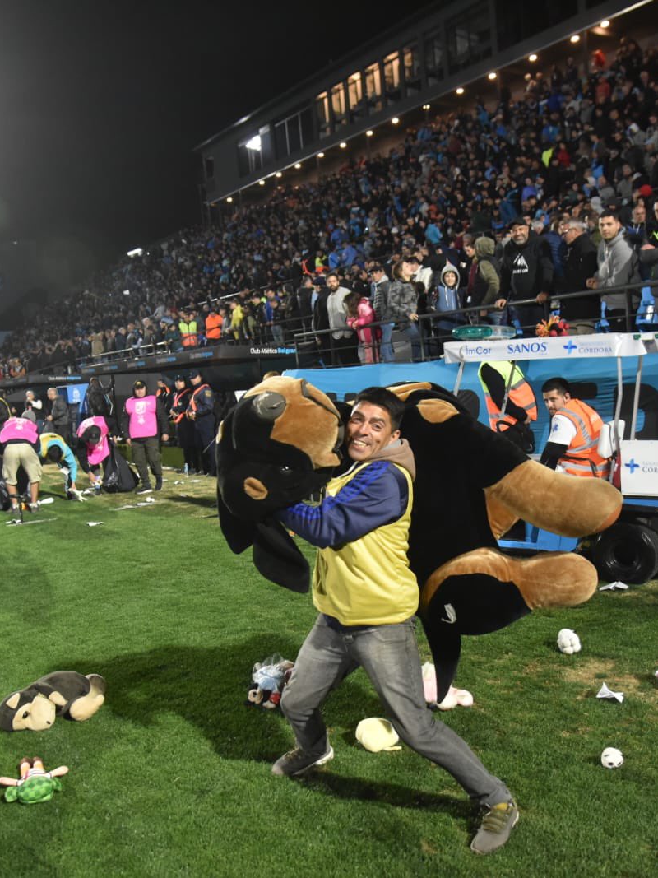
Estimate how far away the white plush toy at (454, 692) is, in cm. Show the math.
Edges: (421, 666), (472, 706)
Physical size ≈ 39.1 cm
Size in pixels = sqrt((472 - 421)^2 + (706 - 666)^2) = 65 px
Focal length ≈ 810 px
Distance from the camera = focal length * physical size / size in pixels = 810 * 39.1 / 65 = 487.2 cm
